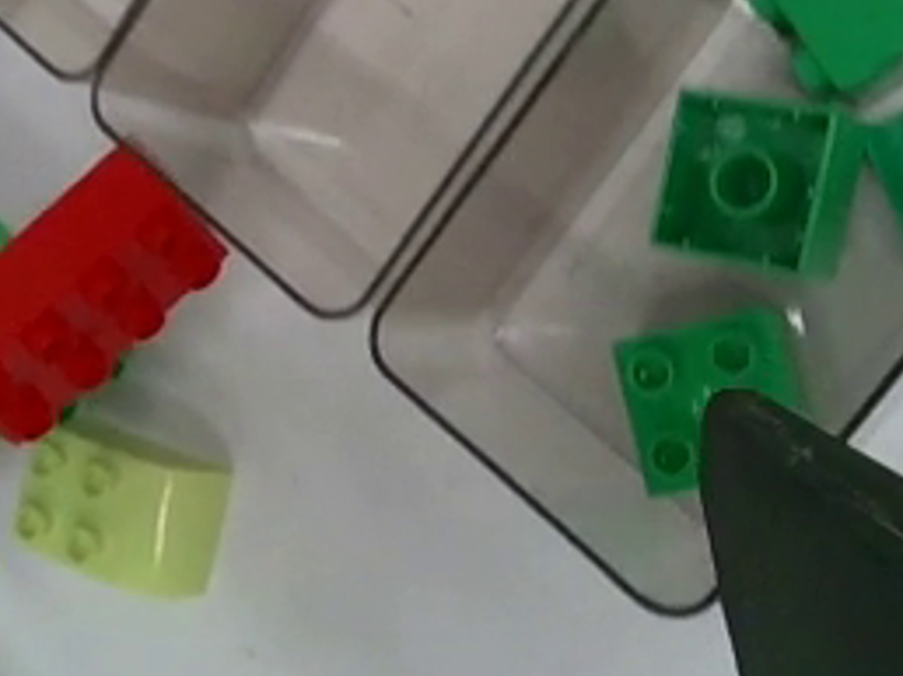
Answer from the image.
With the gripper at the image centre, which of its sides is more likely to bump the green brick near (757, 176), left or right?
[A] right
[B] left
[A] right

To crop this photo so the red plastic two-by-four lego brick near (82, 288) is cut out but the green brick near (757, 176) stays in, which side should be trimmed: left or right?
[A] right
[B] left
[B] left

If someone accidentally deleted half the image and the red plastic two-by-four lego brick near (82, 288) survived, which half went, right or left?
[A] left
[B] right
[B] right

